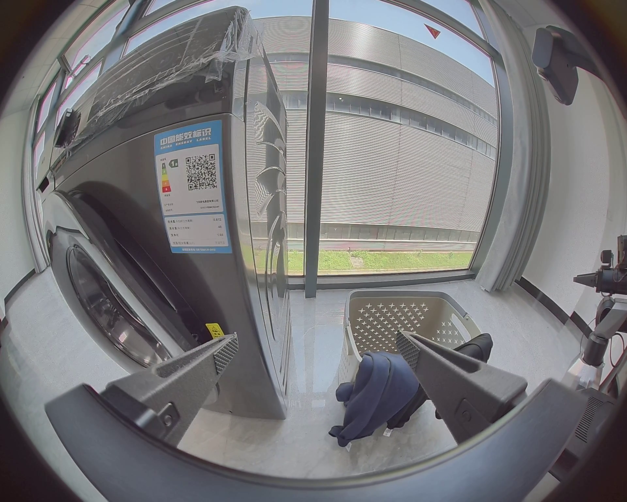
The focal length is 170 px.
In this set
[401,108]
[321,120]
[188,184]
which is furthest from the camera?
[401,108]

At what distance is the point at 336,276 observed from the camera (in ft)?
3.628

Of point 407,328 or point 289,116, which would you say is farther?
point 289,116

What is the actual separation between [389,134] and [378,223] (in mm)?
517

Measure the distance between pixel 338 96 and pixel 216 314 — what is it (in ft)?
3.328

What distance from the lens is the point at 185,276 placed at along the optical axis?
14.8cm

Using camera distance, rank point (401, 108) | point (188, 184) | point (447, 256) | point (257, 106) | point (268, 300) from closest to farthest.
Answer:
point (188, 184), point (257, 106), point (268, 300), point (401, 108), point (447, 256)

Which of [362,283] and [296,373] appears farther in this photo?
[362,283]

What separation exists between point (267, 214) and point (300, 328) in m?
0.675

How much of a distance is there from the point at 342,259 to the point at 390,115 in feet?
2.922

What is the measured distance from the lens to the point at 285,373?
1.473 ft

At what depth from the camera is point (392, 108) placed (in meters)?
0.695

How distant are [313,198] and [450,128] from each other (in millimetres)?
1016

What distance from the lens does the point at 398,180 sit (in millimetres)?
880

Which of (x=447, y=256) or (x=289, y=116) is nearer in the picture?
(x=289, y=116)

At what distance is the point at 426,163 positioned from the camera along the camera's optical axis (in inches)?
32.97

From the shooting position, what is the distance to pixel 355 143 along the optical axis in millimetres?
783

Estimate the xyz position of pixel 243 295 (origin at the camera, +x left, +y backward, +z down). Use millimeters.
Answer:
(71, -162, 45)

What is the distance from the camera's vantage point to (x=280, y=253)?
0.358 metres

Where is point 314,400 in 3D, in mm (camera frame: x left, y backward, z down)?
(-6, -463, 510)

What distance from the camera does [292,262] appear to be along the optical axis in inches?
40.05

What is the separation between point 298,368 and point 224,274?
0.609 m

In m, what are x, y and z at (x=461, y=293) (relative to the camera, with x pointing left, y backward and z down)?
(-1.081, -0.973, 0.312)
